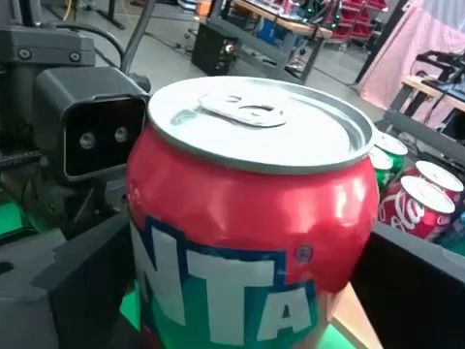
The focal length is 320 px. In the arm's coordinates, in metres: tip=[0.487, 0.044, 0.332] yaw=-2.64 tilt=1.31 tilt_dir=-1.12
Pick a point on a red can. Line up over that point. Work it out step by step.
Red can: pixel (252, 197)
Where the gripper would land: (243, 225)
Error right in the image ≈ -0.011 m (measured parallel to the ground, though from here the point appears right of the landing spot)
Error up in the image ≈ -0.030 m (measured parallel to the ground, though from here the point appears above the landing spot)
Image right, in the arm's axes = (cos(yaw), sin(yaw)) = (cos(-2.64), sin(-2.64)) = (-0.877, -0.481)
Image up, in the arm's axes = (-sin(yaw), cos(yaw)) = (0.481, -0.877)
Move = error right × image right + error up × image up = -0.011 × (-0.877, -0.481) + (-0.030) × (0.481, -0.877) = (-0.005, 0.032) m
New position = tip + move = (0.487, 0.044) + (-0.005, 0.032) = (0.482, 0.076) m
Distance to move = √((-0.005)² + 0.032²) = 0.032 m
Lined up before moving (within 0.02 m)? 0.032 ≥ 0.02, so no
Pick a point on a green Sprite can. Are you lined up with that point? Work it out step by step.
Green Sprite can: pixel (387, 143)
Where the gripper would land: (243, 225)
Error right in the image ≈ 0.227 m
Error up in the image ≈ 0.261 m
Image right, in the arm's axes = (cos(yaw), sin(yaw)) = (cos(-2.64), sin(-2.64)) = (-0.877, -0.481)
Image up, in the arm's axes = (-sin(yaw), cos(yaw)) = (0.481, -0.877)
Move = error right × image right + error up × image up = 0.227 × (-0.877, -0.481) + 0.261 × (0.481, -0.877) = (-0.074, -0.338) m
New position = tip + move = (0.487, 0.044) + (-0.074, -0.338) = (0.413, -0.294) m
Distance to move = √((-0.074)² + (-0.338)²) = 0.346 m
Lined up (within 0.02 m)? 0.346 ≥ 0.02, so no
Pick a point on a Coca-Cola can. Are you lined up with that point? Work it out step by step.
Coca-Cola can: pixel (416, 207)
Where the gripper would land: (243, 225)
Error right in the image ≈ 0.208 m
Error up in the image ≈ 0.149 m
Image right, in the arm's axes = (cos(yaw), sin(yaw)) = (cos(-2.64), sin(-2.64)) = (-0.877, -0.481)
Image up, in the arm's axes = (-sin(yaw), cos(yaw)) = (0.481, -0.877)
Move = error right × image right + error up × image up = 0.208 × (-0.877, -0.481) + 0.149 × (0.481, -0.877) = (-0.111, -0.231) m
New position = tip + move = (0.487, 0.044) + (-0.111, -0.231) = (0.376, -0.187) m
Distance to move = √((-0.111)² + (-0.231)²) = 0.256 m
Lined up (within 0.02 m)? 0.256 ≥ 0.02, so no
